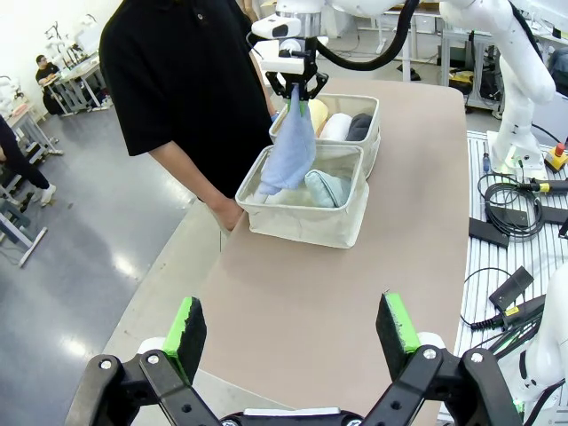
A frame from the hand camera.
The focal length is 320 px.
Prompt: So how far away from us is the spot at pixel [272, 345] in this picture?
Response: Approx. 64.9 cm

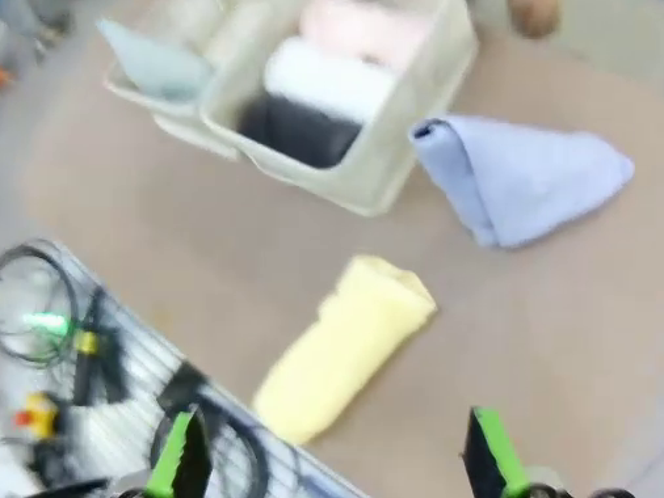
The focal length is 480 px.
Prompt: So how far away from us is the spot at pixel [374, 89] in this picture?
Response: Approx. 49.5 cm

